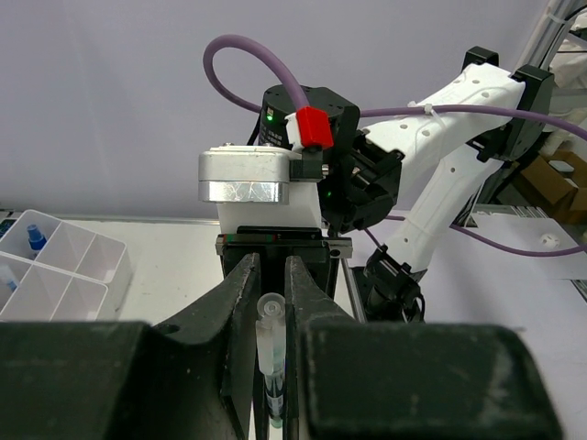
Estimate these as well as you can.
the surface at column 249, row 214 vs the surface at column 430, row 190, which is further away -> That's the surface at column 430, row 190.
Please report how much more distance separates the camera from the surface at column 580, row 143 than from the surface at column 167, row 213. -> About 134.9 cm.
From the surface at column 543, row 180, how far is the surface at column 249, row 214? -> Estimated: 247.6 cm.
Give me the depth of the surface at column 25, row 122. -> 66.8 cm from the camera.
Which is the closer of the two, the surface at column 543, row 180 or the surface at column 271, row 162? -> It looks like the surface at column 271, row 162 is nearer.
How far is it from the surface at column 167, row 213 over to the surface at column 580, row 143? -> I get 251.2 cm.
